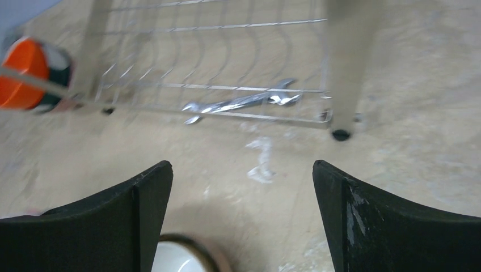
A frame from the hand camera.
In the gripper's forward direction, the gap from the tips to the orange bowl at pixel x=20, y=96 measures 18.4 centimeters.
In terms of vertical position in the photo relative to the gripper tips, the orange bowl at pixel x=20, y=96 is further up.
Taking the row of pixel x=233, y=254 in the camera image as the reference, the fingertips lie above it.
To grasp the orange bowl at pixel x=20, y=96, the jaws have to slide left.
